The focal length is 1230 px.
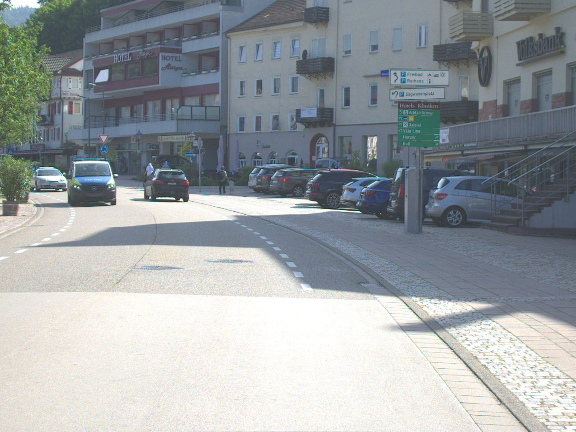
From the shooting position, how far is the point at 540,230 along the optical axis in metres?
32.7

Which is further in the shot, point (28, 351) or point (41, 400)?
point (28, 351)

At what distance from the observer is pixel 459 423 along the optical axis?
8101 mm

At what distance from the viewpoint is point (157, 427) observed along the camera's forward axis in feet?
25.2

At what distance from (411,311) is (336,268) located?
614 cm

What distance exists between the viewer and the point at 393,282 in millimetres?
18520

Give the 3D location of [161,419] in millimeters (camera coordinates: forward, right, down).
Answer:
(7910, -812, 1299)

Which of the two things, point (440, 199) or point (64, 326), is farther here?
point (440, 199)

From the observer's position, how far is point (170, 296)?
1535cm

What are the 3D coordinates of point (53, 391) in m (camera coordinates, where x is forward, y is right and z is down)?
(8.75, -1.66, 1.24)

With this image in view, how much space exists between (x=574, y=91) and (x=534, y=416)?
3820 centimetres

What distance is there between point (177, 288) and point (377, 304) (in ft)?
9.23

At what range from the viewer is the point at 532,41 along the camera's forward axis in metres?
49.8

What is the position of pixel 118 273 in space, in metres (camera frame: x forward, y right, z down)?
(18.29, -2.52, 0.85)

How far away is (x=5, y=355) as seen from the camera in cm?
1032

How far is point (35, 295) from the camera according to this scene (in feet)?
50.5

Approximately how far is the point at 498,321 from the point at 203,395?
5677mm

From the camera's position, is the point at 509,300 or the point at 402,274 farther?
the point at 402,274

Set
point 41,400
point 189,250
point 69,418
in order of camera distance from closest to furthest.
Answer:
point 69,418
point 41,400
point 189,250

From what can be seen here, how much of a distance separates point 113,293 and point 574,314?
568 centimetres

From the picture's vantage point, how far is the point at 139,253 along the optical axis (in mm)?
22470

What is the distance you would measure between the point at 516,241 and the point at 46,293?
15.5m

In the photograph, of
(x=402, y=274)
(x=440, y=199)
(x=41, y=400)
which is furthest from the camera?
(x=440, y=199)
